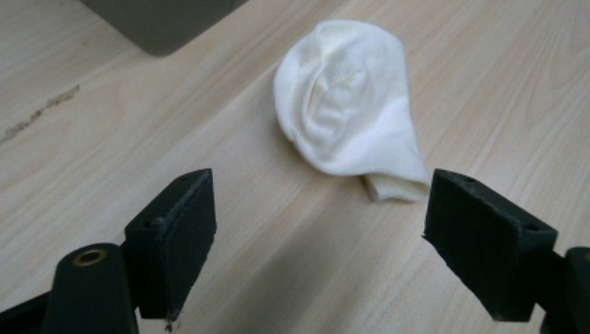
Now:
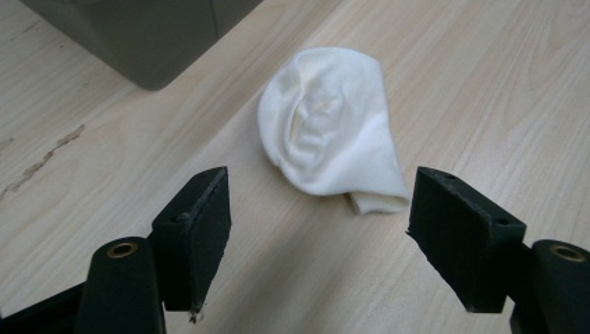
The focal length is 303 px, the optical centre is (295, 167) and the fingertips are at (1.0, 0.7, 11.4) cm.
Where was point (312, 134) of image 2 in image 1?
[332, 108]
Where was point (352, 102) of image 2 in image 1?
[375, 80]
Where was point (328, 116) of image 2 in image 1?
[350, 89]
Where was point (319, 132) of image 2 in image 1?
[340, 107]
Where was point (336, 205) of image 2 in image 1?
[351, 188]
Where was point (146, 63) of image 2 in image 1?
[154, 22]
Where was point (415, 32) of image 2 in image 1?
[437, 21]
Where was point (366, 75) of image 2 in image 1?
[390, 55]
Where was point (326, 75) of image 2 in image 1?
[350, 48]
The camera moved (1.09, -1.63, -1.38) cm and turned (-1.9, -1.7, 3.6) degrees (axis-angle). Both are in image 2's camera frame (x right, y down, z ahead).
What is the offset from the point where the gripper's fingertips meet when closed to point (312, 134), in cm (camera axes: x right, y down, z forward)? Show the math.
Match in image 1: (332, 108)
Lens distortion: small
Without the rotation = (332, 108) rotated by (1.9, 1.7, -3.6) degrees = (337, 95)
Disparity in y = 95 - 134 = -39 px
Pixels from centre = 95 - 167 = -72 px
Depth = (focal length * move down - pixels from centre * move ahead) / disparity = (303 * (-1.63) - (-72) * (-1.38)) / (-39) = (-493.89 - 99.36) / (-39) = -593.25 / (-39) = 15.2 cm
Right of the camera = (x - centre x) * depth / focal length = (312 - 295) * 15.2 / 303 = 0.9 cm
Down from the camera = (y - centre y) * depth / focal length = (134 - 167) * 15.2 / 303 = -1.7 cm
From the fingertips = (right, down, depth) - fingertips = (0.9, -1.7, 15.2) - (1.0, 0.7, 11.4) = (-0.1, -2.4, 3.8) cm
Between the fingers? no
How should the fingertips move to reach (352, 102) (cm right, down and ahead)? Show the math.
Match in image 1: (375, 80)
Lens distortion: small
Without the rotation = (375, 80) rotated by (1.9, 1.7, -3.6) degrees = (380, 63)
Disparity in y = 63 - 102 = -39 px
Pixels from centre = 63 - 167 = -104 px
Depth = (focal length * move down - pixels from centre * move ahead) / disparity = (303 * (-1.63) - (-104) * (-1.38)) / (-39) = (-493.89 - 143.52) / (-39) = -637.41 / (-39) = 16.3 cm
Right of the camera = (x - centre x) * depth / focal length = (352 - 295) * 16.3 / 303 = 3.1 cm
Down from the camera = (y - centre y) * depth / focal length = (102 - 167) * 16.3 / 303 = -3.5 cm
From the fingertips = (right, down, depth) - fingertips = (3.1, -3.5, 16.3) - (1.0, 0.7, 11.4) = (2.1, -4.2, 4.9) cm
Between the fingers? no
